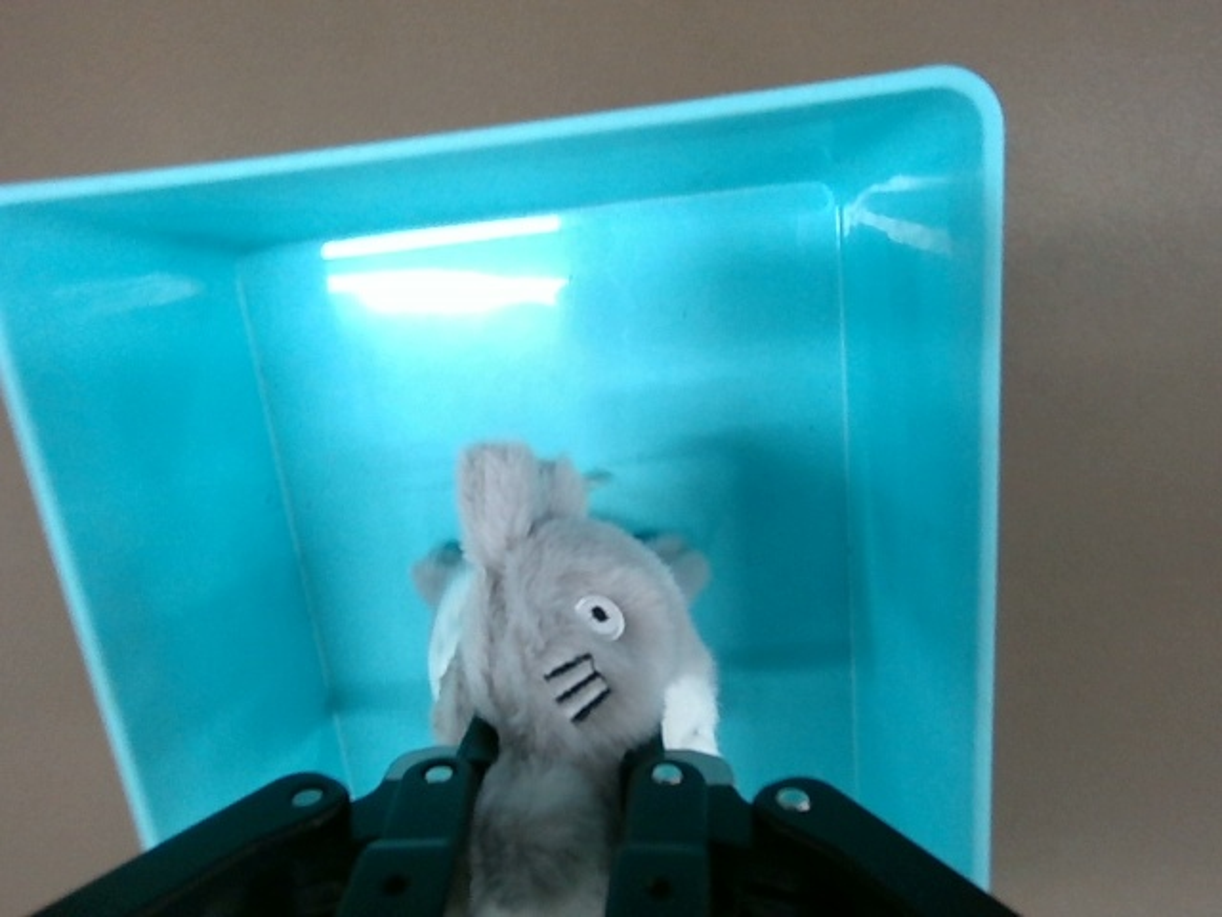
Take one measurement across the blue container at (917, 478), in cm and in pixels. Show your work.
True size ≈ 24.3 cm
Edges: (30, 466), (998, 478)
Size in the image = √((998 - 30)² + (478 - 466)²) = 968 px
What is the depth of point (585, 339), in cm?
27.5
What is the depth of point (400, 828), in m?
0.104
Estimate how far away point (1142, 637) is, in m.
0.296
